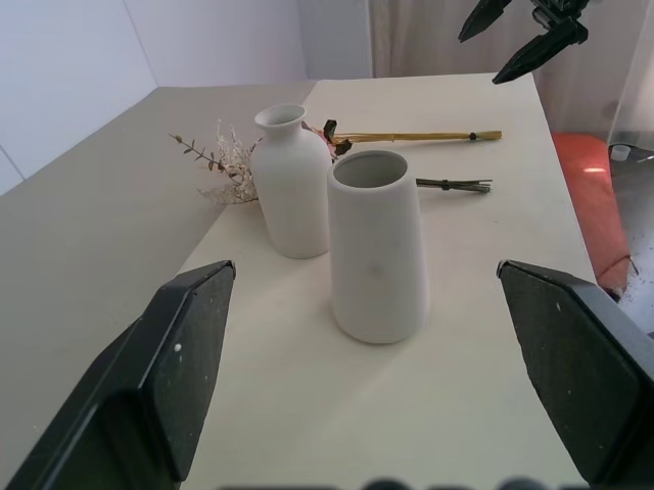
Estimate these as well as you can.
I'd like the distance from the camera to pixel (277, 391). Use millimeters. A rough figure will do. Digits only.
278

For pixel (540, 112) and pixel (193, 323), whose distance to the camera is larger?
pixel (540, 112)

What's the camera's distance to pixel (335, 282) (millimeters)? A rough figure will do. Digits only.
284

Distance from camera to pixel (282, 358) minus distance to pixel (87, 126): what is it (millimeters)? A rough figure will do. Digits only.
-442

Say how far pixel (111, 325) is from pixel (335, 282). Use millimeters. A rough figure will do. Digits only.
218

